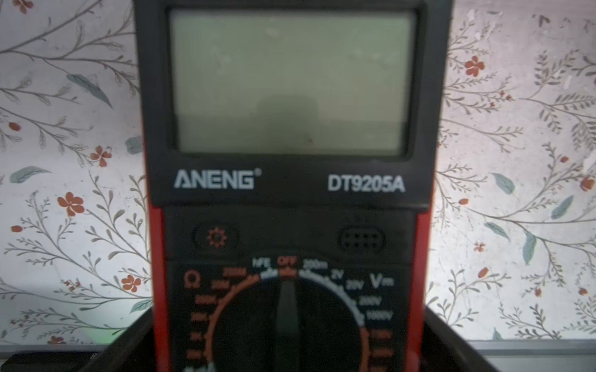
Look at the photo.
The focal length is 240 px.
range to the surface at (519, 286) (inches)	9
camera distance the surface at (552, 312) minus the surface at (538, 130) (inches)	2
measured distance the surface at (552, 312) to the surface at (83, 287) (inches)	17
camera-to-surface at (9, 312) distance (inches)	8
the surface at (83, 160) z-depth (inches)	7
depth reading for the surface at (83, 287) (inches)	8
